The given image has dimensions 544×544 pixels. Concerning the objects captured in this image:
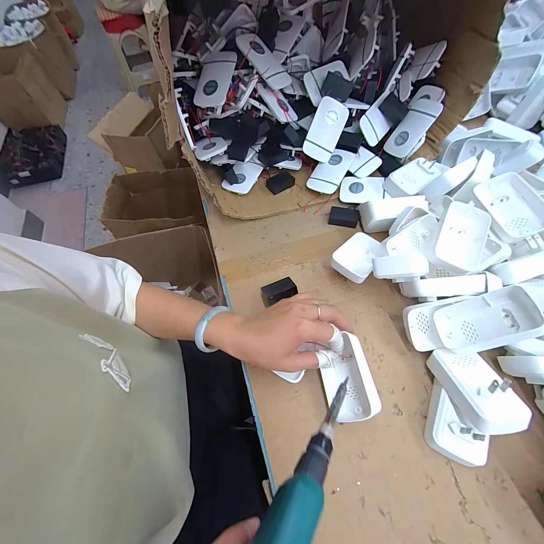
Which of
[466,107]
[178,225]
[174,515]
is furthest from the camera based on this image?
[178,225]

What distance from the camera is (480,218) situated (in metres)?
0.353

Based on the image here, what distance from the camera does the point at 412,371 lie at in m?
0.330

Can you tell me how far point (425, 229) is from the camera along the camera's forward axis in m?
0.381

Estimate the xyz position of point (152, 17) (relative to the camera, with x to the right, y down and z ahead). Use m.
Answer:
(-0.104, -0.222, 0.218)

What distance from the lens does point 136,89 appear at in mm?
2053

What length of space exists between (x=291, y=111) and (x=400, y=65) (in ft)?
0.715

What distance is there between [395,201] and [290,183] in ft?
0.626

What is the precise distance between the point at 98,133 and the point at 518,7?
1.618 metres

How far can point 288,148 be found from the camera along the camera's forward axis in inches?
18.87

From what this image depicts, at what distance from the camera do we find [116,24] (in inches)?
65.82

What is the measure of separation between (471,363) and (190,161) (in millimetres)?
461

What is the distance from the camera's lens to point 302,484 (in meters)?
0.171

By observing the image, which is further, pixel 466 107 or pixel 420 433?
pixel 466 107

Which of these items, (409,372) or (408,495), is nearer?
(408,495)

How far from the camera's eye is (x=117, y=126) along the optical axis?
1362 mm

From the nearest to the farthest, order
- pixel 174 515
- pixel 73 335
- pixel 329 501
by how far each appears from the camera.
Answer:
pixel 73 335, pixel 329 501, pixel 174 515

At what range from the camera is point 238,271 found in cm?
40.9

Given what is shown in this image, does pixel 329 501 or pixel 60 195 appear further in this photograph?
pixel 60 195

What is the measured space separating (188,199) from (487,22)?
46.33 inches

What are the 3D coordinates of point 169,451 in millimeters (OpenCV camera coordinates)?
(-118, 208, 290)

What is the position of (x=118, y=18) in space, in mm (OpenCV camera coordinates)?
(-1007, -1666, 1645)

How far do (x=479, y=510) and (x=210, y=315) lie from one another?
1.172 ft
